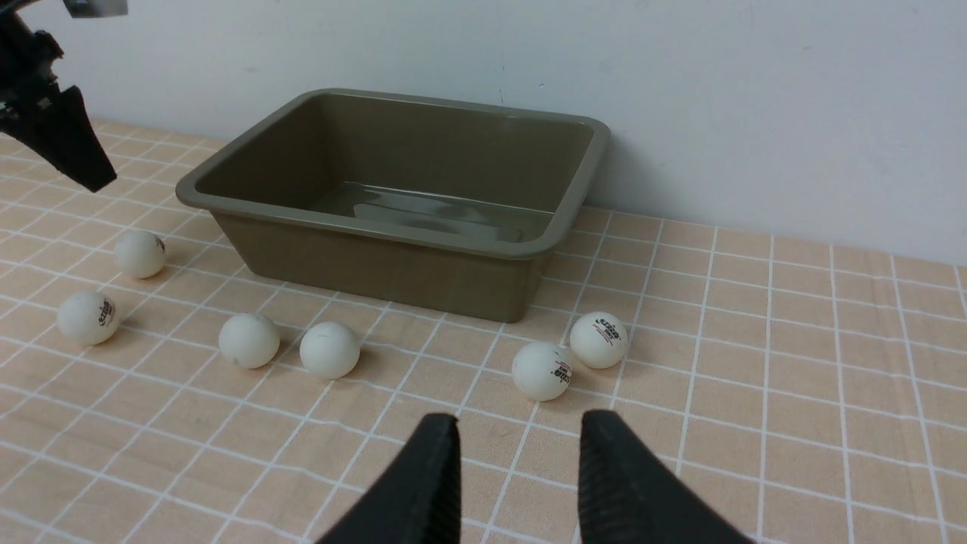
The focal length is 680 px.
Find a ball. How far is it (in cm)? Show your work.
Location: (250, 341)
Edge pixels: (249, 313), (249, 368)
Size in the image = 368 - 313 = 55 px
Physical size ≈ 3.8 cm
Distance from the camera = focal length · physical size / size in the image = 680 · 3.8 / 55 = 47.0 cm
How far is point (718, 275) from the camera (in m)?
0.575
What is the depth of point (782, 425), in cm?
44.4
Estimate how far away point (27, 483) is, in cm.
42.7
